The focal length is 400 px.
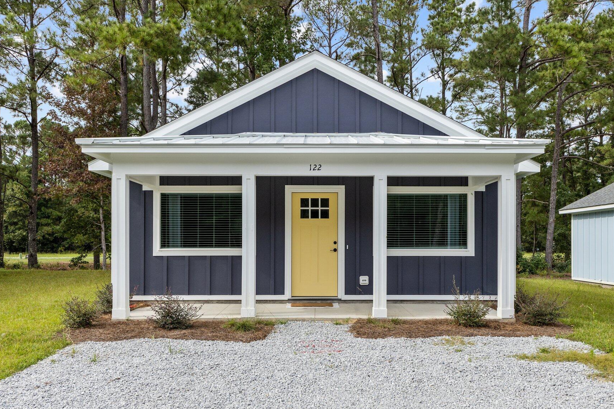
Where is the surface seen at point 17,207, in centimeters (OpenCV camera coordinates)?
(-1927, 20, 2763)

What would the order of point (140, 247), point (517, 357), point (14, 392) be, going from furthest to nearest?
point (140, 247)
point (517, 357)
point (14, 392)

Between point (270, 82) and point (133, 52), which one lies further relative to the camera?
point (133, 52)

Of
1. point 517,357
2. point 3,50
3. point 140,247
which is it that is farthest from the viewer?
point 3,50

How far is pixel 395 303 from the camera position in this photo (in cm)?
726

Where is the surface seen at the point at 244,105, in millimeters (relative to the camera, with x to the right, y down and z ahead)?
(-1155, -1864, 7561)

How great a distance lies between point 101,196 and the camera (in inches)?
553

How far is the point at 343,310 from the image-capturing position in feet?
22.1

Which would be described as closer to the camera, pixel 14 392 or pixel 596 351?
pixel 14 392

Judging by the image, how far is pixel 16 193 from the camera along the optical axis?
80.9ft

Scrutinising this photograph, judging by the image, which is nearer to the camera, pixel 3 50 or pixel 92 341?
pixel 92 341

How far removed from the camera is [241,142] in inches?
228

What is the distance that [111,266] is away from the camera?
19.0ft

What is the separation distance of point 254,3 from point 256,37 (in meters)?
1.17

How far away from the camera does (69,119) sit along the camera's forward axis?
1424cm

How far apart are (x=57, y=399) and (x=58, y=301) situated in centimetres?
482

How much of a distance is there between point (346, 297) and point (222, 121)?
396 centimetres

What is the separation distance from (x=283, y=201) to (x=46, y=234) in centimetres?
2633

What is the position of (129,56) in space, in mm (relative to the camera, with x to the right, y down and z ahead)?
(-7330, -6139, 16850)

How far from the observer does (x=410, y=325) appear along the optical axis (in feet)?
18.9

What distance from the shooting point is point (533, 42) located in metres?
13.9

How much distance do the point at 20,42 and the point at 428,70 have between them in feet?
54.4

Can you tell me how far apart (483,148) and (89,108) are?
526 inches
